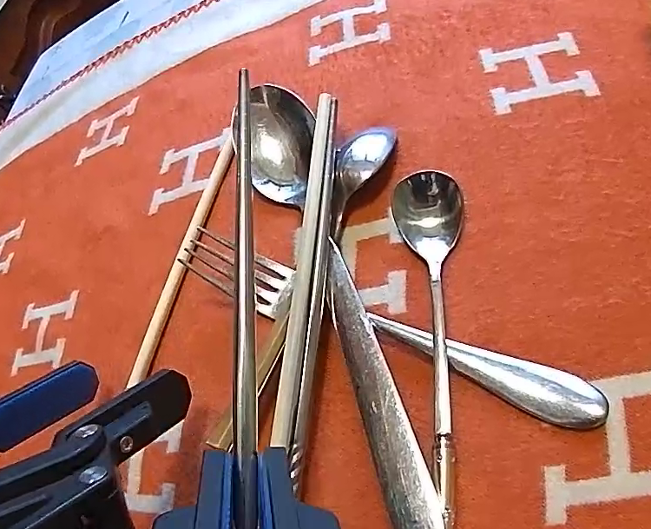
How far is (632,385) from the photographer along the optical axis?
5.42 inches

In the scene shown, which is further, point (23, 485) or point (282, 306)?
point (282, 306)

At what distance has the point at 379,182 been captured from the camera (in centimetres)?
21.3

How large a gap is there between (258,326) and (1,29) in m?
0.650

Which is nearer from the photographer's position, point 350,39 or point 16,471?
point 16,471

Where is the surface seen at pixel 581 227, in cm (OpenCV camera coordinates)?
(8.8, -1.5, 16.9)

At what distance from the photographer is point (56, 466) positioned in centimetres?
11.1

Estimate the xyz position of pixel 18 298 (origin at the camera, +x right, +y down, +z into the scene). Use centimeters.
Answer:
(-18.8, 1.7, 29.0)

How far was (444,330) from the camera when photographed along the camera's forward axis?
0.551 ft

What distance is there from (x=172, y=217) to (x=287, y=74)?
0.100m

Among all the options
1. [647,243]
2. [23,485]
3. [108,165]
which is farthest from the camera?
[108,165]

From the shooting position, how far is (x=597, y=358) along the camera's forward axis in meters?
0.146

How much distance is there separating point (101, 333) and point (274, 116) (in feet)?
0.431

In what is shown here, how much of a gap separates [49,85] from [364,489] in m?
0.483

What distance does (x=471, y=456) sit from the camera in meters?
0.148

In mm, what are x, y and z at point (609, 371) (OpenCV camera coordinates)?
(87, 29, 143)

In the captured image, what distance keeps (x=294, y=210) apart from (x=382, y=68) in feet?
0.286

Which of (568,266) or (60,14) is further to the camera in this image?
(60,14)

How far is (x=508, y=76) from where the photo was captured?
0.214 metres

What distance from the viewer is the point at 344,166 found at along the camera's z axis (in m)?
0.214

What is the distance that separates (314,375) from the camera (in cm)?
18.2

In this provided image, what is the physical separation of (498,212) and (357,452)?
3.81 inches

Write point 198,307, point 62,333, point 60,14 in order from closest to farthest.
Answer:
point 198,307 < point 62,333 < point 60,14
